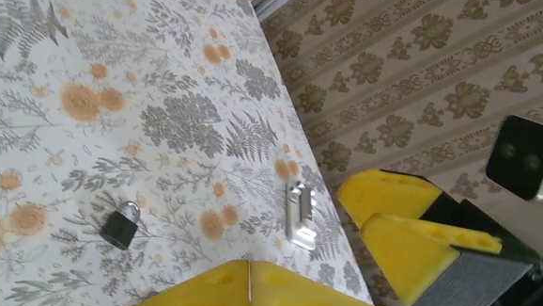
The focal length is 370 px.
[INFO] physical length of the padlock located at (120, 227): 2.0 in.
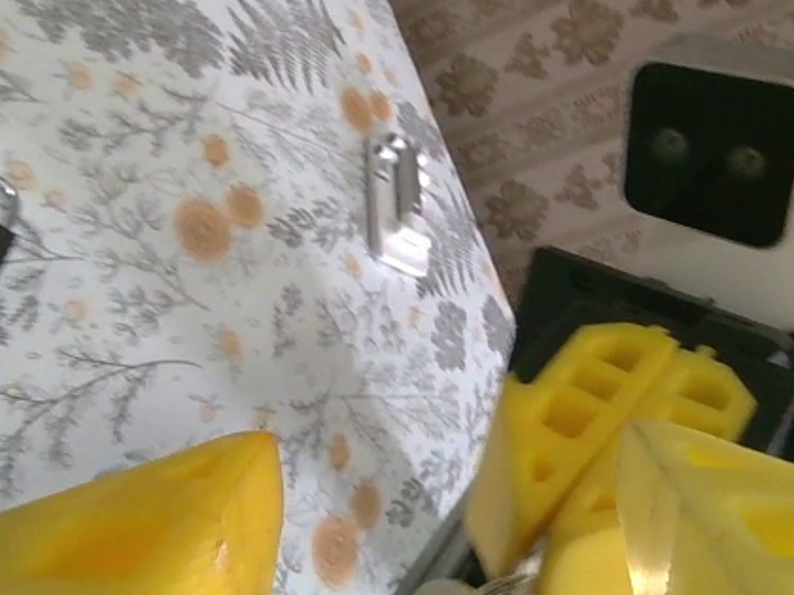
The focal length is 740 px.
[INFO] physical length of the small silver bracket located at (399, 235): 4.4 in.
